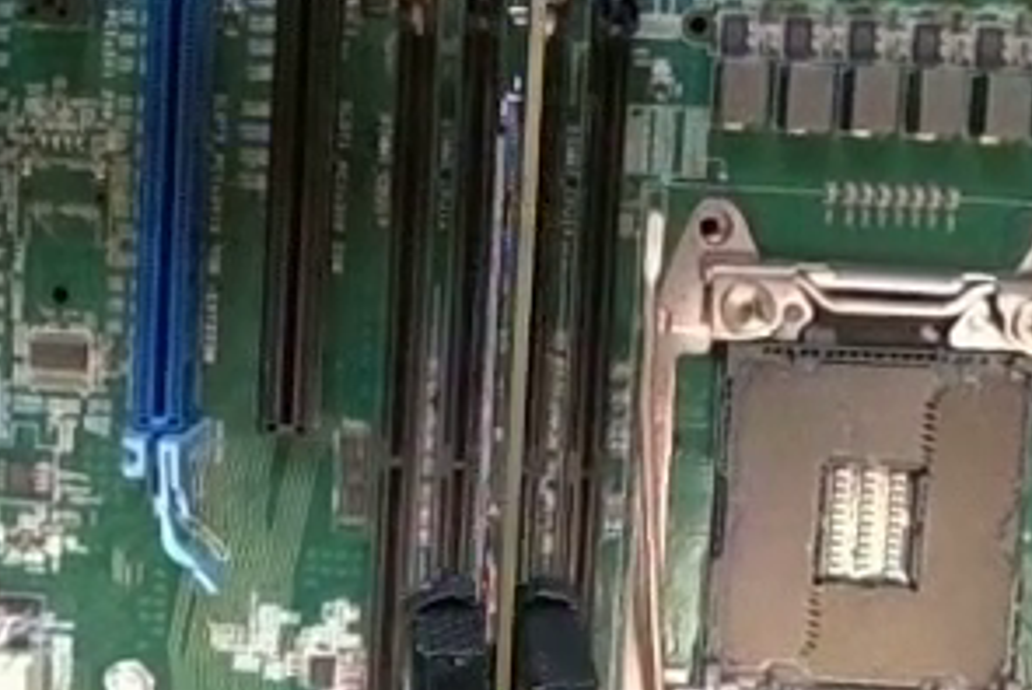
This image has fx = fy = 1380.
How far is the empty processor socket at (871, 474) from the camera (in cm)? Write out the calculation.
Real span ~ 5.5 cm
Opposite edges: (857, 688), (880, 356)
Span in the image = sqrt((880 - 857)**2 + (688 - 356)**2) = 333 px
Distance from the camera = focal length * real span / span in the image = 1380 * 5.5 / 333 = 22.8 cm
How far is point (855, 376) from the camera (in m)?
0.223
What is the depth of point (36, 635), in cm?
23.4
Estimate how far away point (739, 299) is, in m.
0.220
